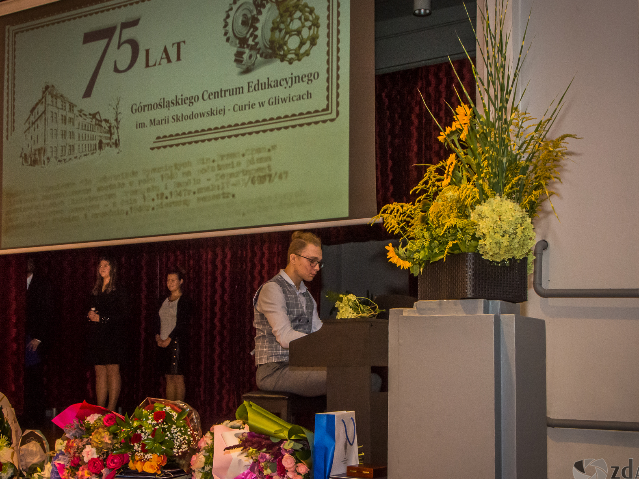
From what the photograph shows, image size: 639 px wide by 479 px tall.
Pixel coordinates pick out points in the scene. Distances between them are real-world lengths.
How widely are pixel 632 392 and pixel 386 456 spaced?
1.16m

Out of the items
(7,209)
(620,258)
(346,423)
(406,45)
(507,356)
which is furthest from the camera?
(406,45)

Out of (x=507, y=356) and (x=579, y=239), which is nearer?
(x=507, y=356)

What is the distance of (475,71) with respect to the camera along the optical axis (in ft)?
7.21

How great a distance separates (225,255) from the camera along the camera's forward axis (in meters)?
6.30

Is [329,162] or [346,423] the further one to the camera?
[329,162]

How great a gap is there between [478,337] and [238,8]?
2539 mm

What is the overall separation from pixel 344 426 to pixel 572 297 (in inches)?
52.1

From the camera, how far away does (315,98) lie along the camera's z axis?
3461mm

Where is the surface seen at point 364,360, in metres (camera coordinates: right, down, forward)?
(0.15, 0.40, 2.34)

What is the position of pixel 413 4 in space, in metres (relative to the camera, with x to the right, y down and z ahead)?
(0.73, -1.83, 5.52)

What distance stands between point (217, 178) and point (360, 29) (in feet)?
3.41

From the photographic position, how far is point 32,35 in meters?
4.38

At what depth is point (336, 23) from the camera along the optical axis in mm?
3453

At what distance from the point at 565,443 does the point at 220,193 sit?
1.99 metres

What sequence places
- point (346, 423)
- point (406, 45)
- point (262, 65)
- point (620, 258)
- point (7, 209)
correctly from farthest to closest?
point (406, 45), point (7, 209), point (262, 65), point (620, 258), point (346, 423)

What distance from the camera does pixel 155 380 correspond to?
6.38 m

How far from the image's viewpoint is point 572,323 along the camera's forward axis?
307 cm

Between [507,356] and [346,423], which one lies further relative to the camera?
[346,423]

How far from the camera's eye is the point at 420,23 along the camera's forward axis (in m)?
5.62

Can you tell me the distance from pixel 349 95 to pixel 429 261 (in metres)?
1.55

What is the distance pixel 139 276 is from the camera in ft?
21.7

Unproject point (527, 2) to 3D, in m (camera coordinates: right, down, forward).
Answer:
(0.94, -1.08, 3.25)
